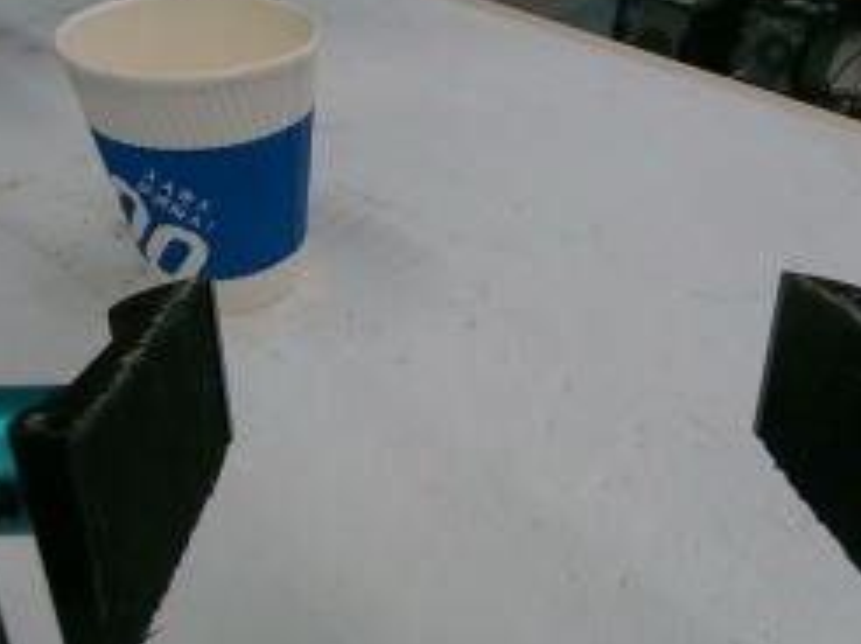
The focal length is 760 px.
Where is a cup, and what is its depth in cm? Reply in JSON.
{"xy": [201, 169], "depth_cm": 23.2}
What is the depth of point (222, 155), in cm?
23.0
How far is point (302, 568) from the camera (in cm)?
20.1
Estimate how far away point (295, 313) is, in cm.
27.9
